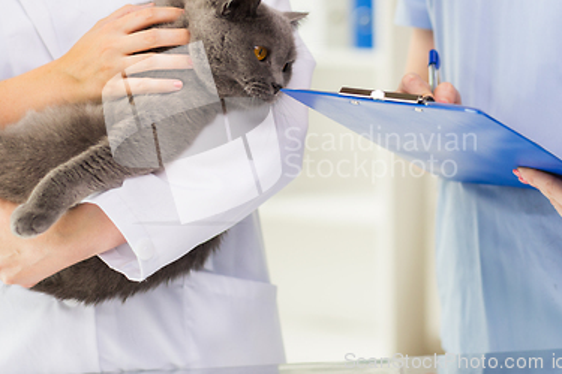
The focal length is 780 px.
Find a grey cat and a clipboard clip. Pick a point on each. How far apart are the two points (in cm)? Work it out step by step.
Grey cat: pixel (122, 148), depth: about 85.2 cm
Clipboard clip: pixel (387, 96), depth: about 78.4 cm
Difference in the image plane: about 28.6 cm
Depth difference = 85.2 - 78.4 = 6.8 cm
Total distance = sqrt(difference in the image plane^2 + depth difference^2) = sqrt(28.6^2 + 6.8^2) = 29.4 cm
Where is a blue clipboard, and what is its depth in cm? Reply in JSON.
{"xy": [441, 136], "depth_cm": 83.8}
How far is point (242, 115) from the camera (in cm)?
90.5
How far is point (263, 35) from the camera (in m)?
0.929
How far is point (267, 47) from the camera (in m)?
0.936
